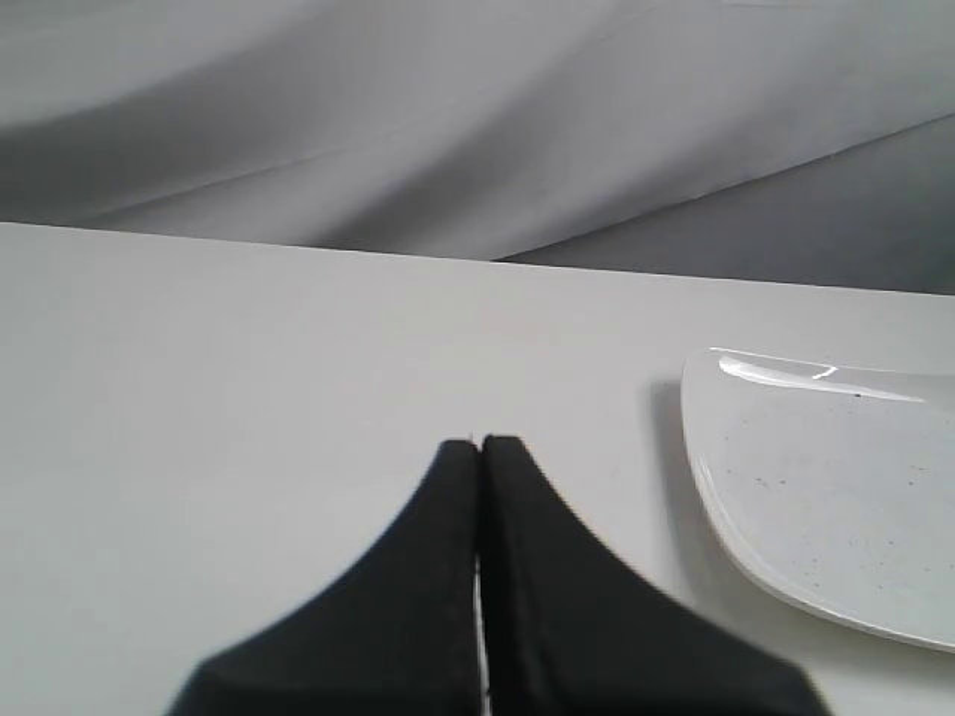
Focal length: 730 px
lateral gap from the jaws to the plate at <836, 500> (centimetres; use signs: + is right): 19.0
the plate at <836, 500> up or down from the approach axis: down
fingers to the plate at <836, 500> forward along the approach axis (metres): 0.236
